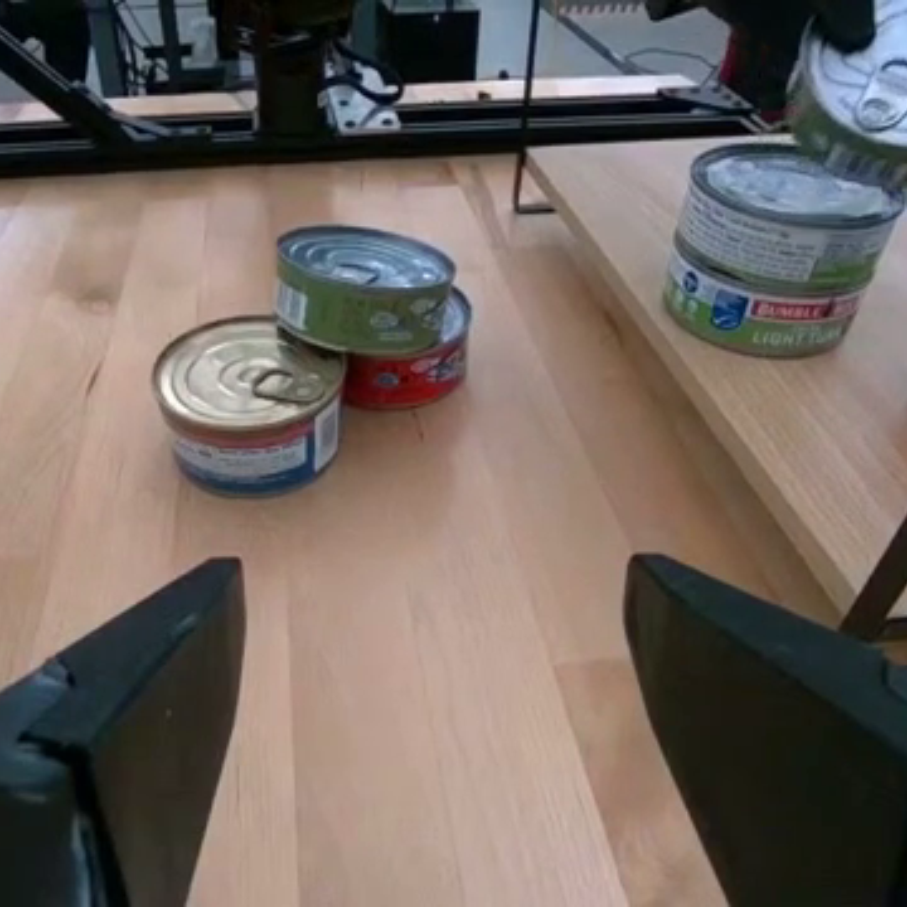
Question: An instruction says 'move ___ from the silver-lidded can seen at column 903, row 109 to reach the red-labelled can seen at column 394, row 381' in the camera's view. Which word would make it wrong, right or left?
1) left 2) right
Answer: 2) right

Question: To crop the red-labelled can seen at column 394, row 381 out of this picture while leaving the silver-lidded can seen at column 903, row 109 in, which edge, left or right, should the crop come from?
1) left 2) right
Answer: 1) left

